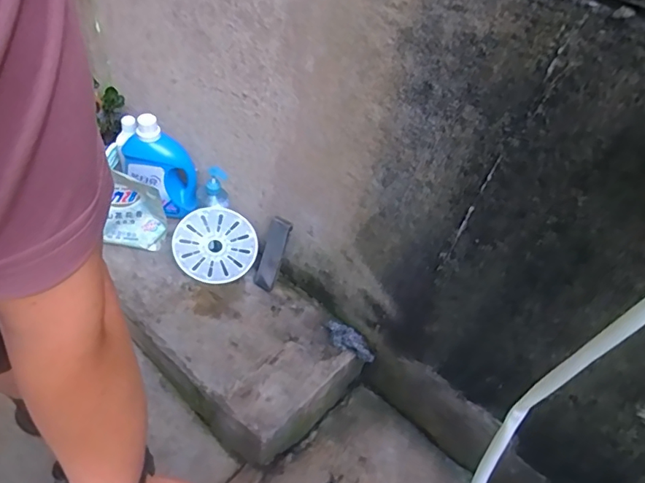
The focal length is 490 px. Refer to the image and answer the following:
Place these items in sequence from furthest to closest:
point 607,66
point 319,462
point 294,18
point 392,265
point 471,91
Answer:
point 319,462
point 392,265
point 294,18
point 471,91
point 607,66

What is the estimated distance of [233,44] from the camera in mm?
984

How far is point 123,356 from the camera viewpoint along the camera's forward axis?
0.31 m

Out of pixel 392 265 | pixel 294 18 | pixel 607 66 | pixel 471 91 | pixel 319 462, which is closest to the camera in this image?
pixel 607 66

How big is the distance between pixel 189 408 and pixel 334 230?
1.822ft

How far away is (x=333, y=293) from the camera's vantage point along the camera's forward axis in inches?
46.34

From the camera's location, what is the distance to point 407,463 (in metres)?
1.18

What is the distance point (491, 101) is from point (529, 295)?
1.085ft

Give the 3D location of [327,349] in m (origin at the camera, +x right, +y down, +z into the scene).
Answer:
(0.009, 0.252, 1.141)

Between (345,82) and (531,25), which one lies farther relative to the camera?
(345,82)

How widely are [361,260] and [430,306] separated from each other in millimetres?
172

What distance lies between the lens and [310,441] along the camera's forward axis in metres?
1.16

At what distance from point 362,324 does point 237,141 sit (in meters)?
0.52

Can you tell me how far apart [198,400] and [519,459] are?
2.284 feet

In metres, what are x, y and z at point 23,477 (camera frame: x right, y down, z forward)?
(-0.660, 0.522, 1.005)

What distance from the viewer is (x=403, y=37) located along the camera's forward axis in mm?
769

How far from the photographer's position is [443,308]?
1.00 metres

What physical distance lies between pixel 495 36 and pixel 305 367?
2.457 ft

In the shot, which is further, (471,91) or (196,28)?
(196,28)

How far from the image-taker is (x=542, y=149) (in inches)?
28.91

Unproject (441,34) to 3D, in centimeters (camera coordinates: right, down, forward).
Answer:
(16.9, -29.7, 73.3)

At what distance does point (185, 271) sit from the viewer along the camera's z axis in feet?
3.96
